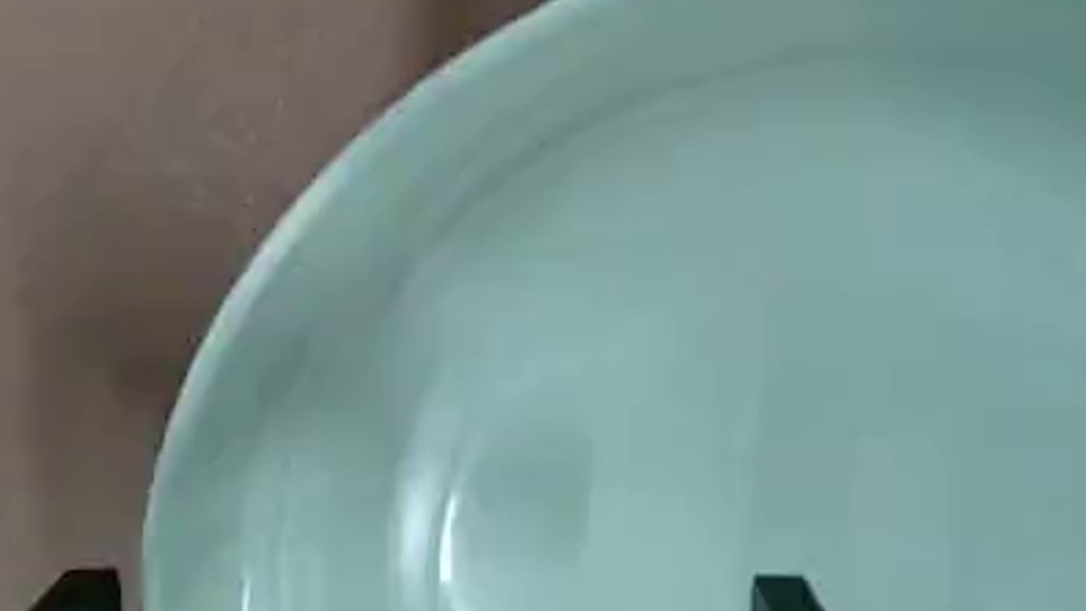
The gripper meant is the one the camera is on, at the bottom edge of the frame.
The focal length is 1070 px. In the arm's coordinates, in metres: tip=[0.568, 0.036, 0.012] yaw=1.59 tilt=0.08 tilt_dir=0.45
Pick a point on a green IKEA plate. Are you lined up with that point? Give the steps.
Green IKEA plate: pixel (908, 257)
Spot straight below the gripper: (446, 546)
Error right in the picture ≈ 0.071 m
Error up in the picture ≈ 0.047 m
Picture right, in the arm's axes = (cos(yaw), sin(yaw)) = (cos(1.59), sin(1.59)) = (-0.019, 1.000)
Picture up, in the arm's axes = (-sin(yaw), cos(yaw)) = (-1.000, -0.019)
Move = error right · picture right + error up · picture up = 0.071 · (-0.019, 1.000) + 0.047 · (-1.000, -0.019) = (-0.048, 0.070) m
New position = tip + move = (0.568, 0.036) + (-0.048, 0.070) = (0.520, 0.106) m
Distance to move = √((-0.048)² + 0.070²) = 0.085 m
Lined up (within 0.02 m)? 0.085 ≥ 0.02, so no
